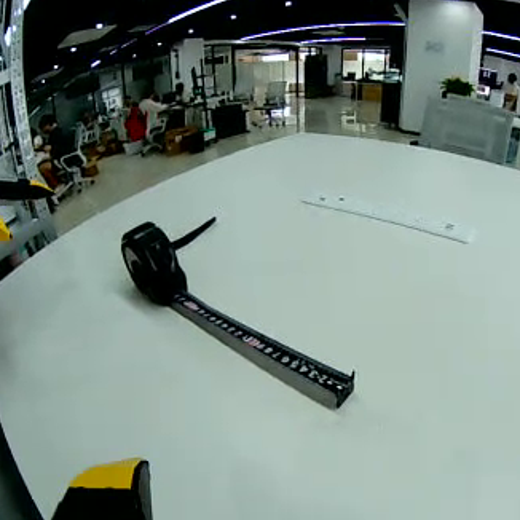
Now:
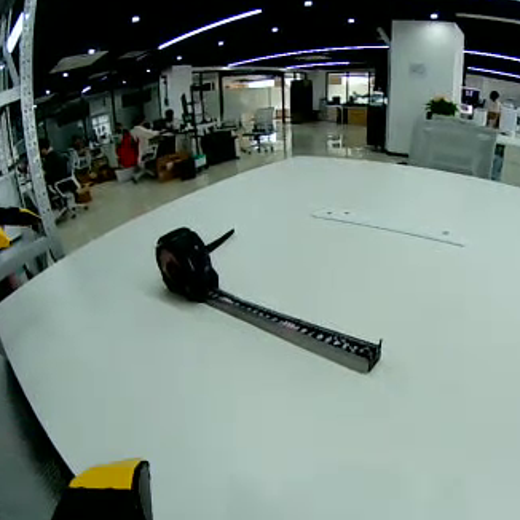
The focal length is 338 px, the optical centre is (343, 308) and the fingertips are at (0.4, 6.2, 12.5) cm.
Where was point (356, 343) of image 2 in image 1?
[325, 372]
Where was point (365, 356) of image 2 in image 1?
[333, 390]
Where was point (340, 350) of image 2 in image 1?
[307, 379]
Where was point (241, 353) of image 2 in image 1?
[202, 371]
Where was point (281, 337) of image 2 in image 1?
[244, 356]
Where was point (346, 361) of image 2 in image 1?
[314, 393]
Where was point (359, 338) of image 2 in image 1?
[329, 366]
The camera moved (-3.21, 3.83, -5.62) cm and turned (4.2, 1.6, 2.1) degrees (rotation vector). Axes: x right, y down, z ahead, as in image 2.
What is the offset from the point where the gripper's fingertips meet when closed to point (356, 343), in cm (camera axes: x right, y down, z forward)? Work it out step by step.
Match in image 1: (325, 372)
Lens distortion: small
Without the rotation = (325, 372) rotated by (-4.2, -1.6, -2.1) degrees = (318, 399)
Shift in y = 399 - 343 = 56 px
Pixels from centre = 399 - 308 = 91 px
Depth = (focal length * move down - pixels from centre * move ahead) / shift = (338 * 3.83 - 91 * (-5.62)) / 56 = (1294.54 - (-511.42)) / 56 = 1805.96 / 56 = 32.2 cm
Right of the camera = (x - centre x) * depth / focal length = (356 - 343) * 32.2 / 338 = 1.2 cm
Down from the camera = (y - centre y) * depth / focal length = (343 - 308) * 32.2 / 338 = 3.3 cm
Offset = (right, down, depth) - fingertips = (1.2, 3.3, 32.2) - (0.4, 6.2, 12.5) = (0.8, -2.9, 19.7) cm
Would the fingertips close on that exact spot? no
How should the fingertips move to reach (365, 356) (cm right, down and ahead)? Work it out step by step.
Match in image 1: (333, 390)
Lens distortion: small
Without the rotation = (333, 390) rotated by (-4.2, -1.6, -2.1) degrees = (327, 417)
Shift in y = 417 - 356 = 61 px
Pixels from centre = 417 - 308 = 109 px
Depth = (focal length * move down - pixels from centre * move ahead) / shift = (338 * 3.83 - 109 * (-5.62)) / 61 = (1294.54 - (-612.58)) / 61 = 1907.12 / 61 = 31.3 cm
Right of the camera = (x - centre x) * depth / focal length = (365 - 343) * 31.3 / 338 = 2.0 cm
Down from the camera = (y - centre y) * depth / focal length = (356 - 308) * 31.3 / 338 = 4.4 cm
Offset = (right, down, depth) - fingertips = (2.0, 4.4, 31.3) - (0.4, 6.2, 12.5) = (1.6, -1.8, 18.8) cm
Would the fingertips close on that exact spot? no
